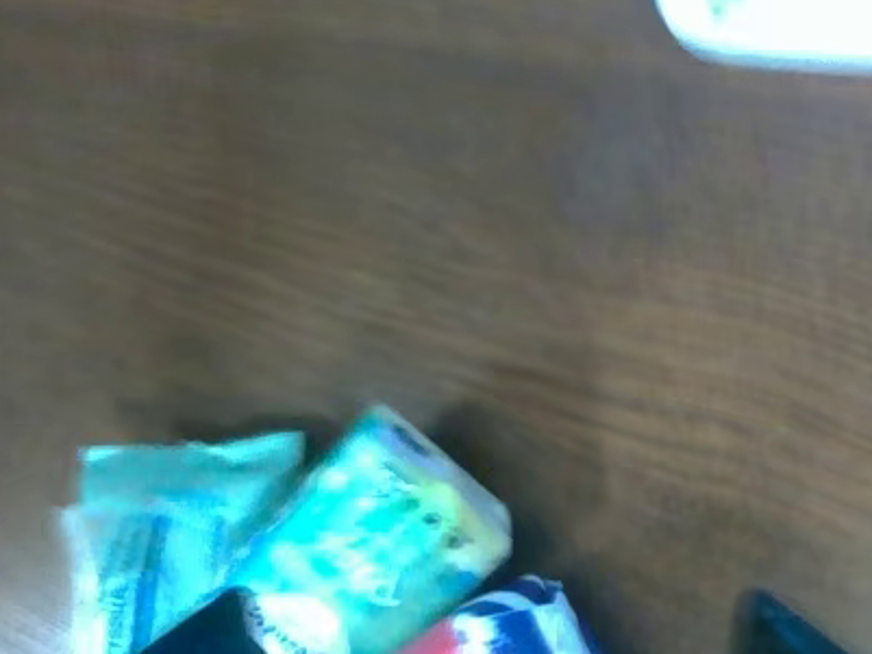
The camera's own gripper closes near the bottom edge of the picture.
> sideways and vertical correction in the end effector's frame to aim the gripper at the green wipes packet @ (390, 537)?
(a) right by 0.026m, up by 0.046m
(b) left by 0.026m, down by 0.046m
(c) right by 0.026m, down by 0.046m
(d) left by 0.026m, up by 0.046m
(b) left by 0.026m, down by 0.046m
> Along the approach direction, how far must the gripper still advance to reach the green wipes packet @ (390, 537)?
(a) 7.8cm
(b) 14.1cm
(a) 7.8cm
